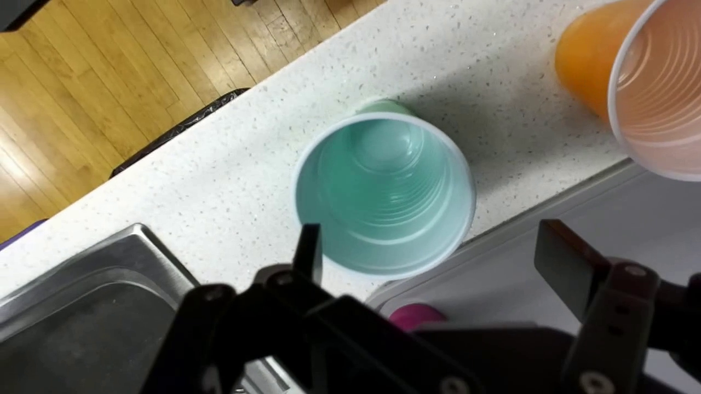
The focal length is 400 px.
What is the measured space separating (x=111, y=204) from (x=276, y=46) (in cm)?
87.2

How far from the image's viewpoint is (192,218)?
35.3cm

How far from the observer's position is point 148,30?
1127mm

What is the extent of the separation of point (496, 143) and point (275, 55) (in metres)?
0.957

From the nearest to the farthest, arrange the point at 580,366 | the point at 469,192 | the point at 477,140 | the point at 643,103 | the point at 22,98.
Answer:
1. the point at 580,366
2. the point at 469,192
3. the point at 643,103
4. the point at 477,140
5. the point at 22,98

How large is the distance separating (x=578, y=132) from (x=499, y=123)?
5.7cm

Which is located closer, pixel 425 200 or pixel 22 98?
pixel 425 200

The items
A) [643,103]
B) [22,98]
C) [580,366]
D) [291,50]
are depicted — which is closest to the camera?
[580,366]

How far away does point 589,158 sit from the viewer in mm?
300

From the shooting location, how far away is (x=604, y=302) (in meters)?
0.091

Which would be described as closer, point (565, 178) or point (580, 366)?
point (580, 366)

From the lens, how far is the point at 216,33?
1.116 meters

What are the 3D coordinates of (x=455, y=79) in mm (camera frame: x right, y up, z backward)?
(73, 81, -286)

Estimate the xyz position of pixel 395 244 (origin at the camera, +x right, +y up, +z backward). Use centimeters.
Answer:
(2.5, -3.1, -23.7)

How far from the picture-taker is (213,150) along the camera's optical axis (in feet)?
1.067

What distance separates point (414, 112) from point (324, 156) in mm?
86

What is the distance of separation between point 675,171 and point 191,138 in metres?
0.313

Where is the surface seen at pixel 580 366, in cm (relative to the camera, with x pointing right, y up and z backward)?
(4.1, -3.2, -7.3)

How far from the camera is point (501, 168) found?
309 millimetres

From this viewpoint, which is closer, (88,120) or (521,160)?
(521,160)

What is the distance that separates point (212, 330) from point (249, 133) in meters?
0.244

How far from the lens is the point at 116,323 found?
587 mm

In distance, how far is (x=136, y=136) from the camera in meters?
1.258
